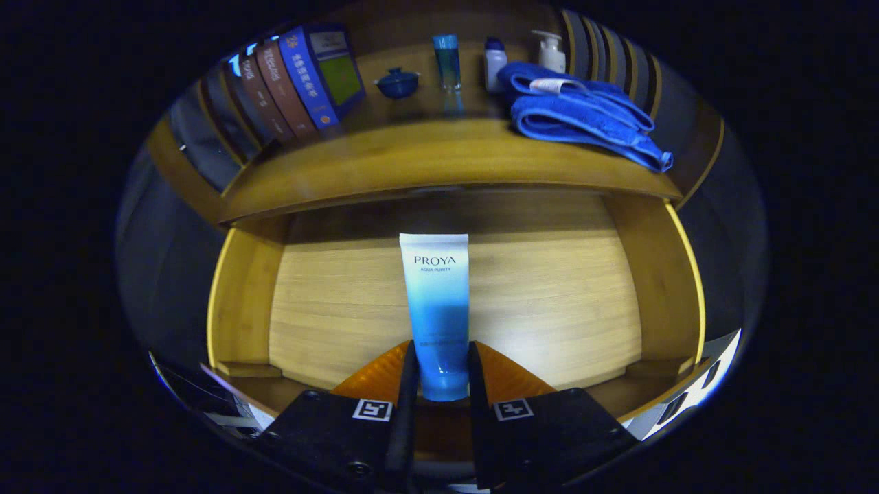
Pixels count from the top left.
Find which of the tube and the countertop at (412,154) lies farther from the camera. Return JSON.
Answer:
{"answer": "countertop"}
Width across the tube, please. Measure in millimeters. Return JSON.
Answer:
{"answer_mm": 35}
For this image, determine the depth of the folded towel. Measure in millimeters. Return JSON.
Answer:
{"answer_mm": 125}
